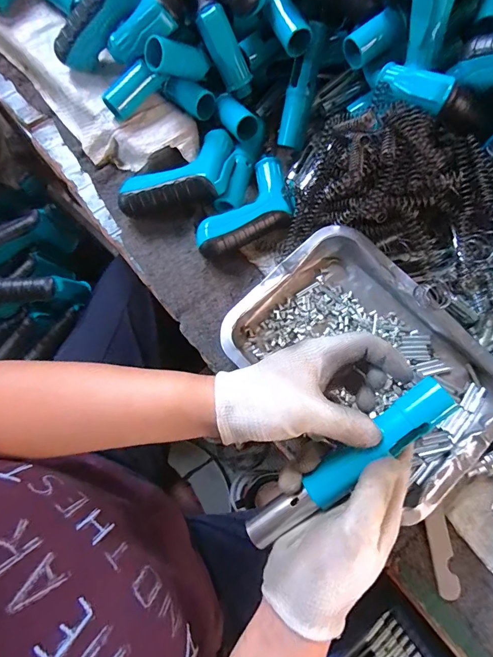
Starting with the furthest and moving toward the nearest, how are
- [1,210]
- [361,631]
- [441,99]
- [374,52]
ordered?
[1,210]
[361,631]
[374,52]
[441,99]

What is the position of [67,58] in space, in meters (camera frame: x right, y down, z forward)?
(-0.194, -0.297, 0.423)

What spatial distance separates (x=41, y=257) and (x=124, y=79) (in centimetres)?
31.0

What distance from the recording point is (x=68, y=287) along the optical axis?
0.535 m

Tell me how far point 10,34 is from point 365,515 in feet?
2.044

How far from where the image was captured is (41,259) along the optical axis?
597 millimetres

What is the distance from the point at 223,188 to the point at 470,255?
0.865 ft

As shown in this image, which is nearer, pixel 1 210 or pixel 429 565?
pixel 429 565

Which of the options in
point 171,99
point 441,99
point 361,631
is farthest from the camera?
point 361,631

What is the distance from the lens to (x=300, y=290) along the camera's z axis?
15.64 inches

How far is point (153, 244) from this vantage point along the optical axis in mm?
425

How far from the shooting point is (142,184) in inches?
15.85

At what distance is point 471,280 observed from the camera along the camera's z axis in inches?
14.88

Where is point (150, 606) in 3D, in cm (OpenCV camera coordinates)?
(-6.2, 18.5, 25.8)

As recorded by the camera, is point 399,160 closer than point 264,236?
Yes

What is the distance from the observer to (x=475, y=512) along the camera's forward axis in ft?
1.146

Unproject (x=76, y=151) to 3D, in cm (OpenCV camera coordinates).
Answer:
(-19.8, -21.0, 45.5)

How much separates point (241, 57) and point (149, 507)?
0.475m

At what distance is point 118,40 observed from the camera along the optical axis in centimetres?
39.6

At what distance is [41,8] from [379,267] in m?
0.500

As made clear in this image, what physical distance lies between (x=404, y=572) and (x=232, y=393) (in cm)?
25.0

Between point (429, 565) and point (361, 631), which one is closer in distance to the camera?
point (429, 565)

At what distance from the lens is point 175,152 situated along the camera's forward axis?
422 millimetres
